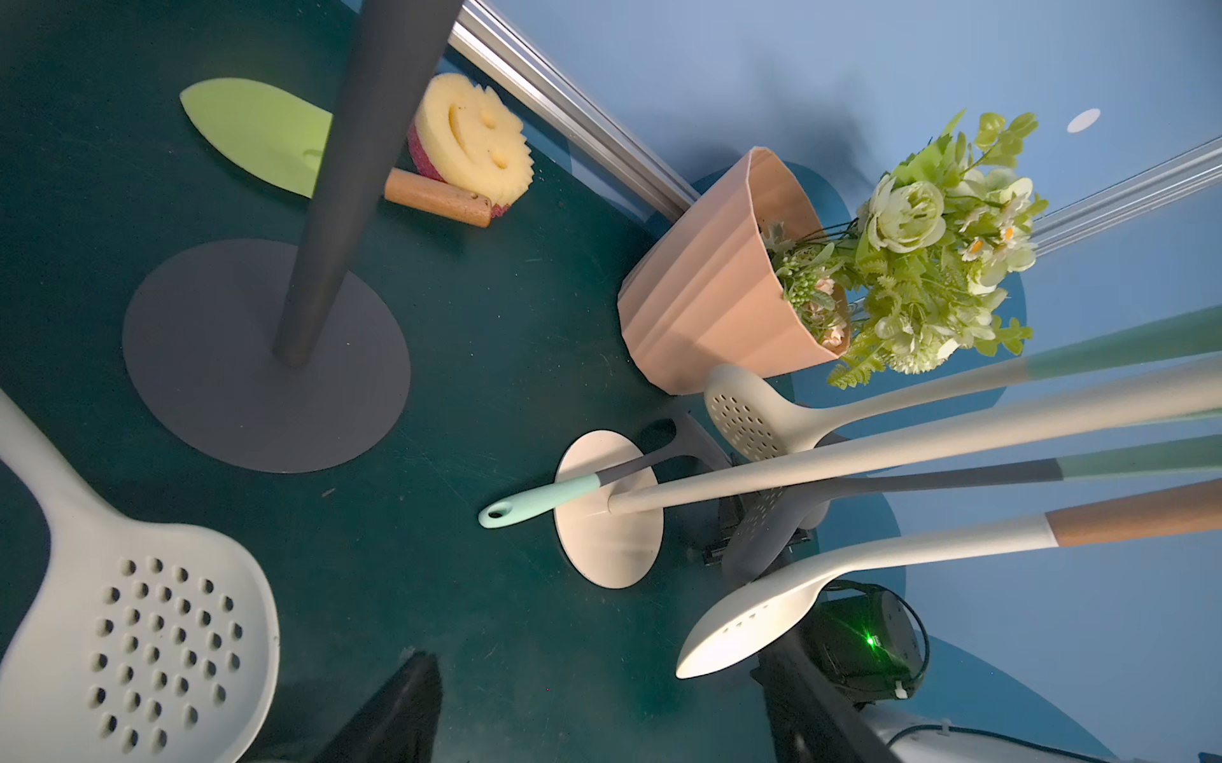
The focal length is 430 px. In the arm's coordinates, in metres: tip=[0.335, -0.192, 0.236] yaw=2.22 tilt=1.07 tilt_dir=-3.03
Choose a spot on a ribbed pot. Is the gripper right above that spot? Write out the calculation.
Ribbed pot: at (715, 278)
Going straight down, the gripper lands at: (342, 623)
Offset right in the picture ≈ 0.201 m
Offset up in the picture ≈ 0.248 m
Picture right, in the arm's axes = (cos(yaw), sin(yaw)) = (cos(2.22), sin(2.22)) = (-0.605, 0.797)
Picture up, in the arm's axes = (-sin(yaw), cos(yaw)) = (-0.797, -0.605)
Move = offset right × picture right + offset up × picture up = 0.201 × (-0.605, 0.797) + 0.248 × (-0.797, -0.605) = (-0.319, 0.010) m
Goal = tip + move = (0.335, -0.192) + (-0.319, 0.010) = (0.016, -0.182) m
Length of the move = √((-0.319)² + 0.010²) = 0.319 m
Lined up (within 0.02 m)? 0.319 ≥ 0.02, so no
